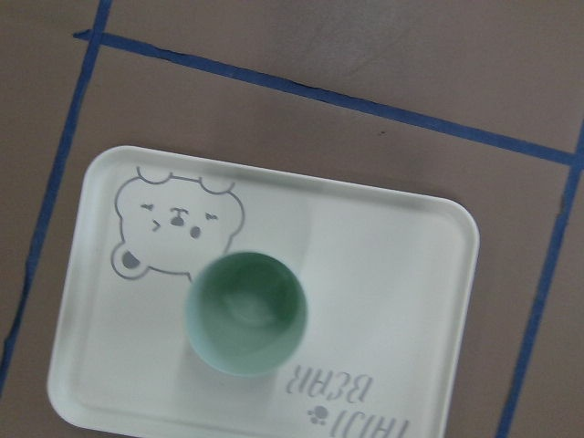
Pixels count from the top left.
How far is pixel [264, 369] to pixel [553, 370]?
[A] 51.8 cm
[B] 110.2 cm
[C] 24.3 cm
C

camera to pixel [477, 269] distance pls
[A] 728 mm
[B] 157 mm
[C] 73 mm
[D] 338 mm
D

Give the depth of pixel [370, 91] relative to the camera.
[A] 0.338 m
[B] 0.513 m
A

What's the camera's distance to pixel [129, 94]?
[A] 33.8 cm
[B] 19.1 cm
A

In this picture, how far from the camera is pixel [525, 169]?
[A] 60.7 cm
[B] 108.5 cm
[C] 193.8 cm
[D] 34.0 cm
D

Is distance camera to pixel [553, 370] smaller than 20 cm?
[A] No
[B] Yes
A

